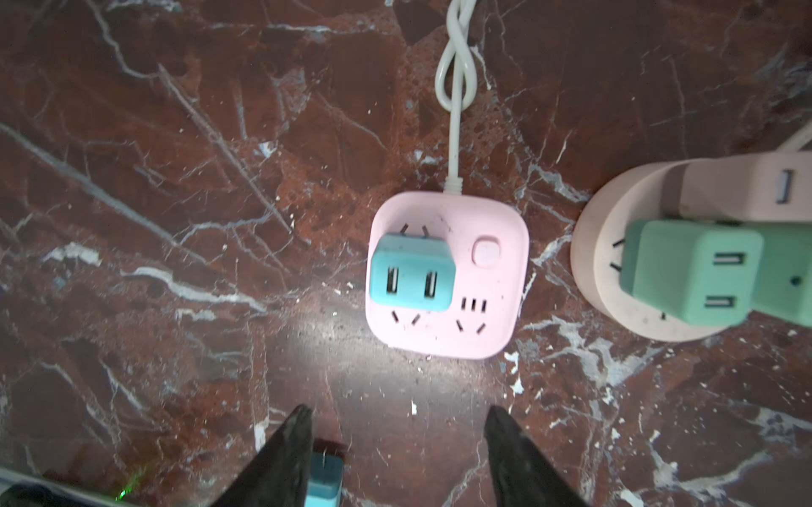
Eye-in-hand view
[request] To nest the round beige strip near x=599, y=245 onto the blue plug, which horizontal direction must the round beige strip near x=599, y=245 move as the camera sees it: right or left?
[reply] left
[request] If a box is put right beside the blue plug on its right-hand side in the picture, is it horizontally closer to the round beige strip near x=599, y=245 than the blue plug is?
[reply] yes
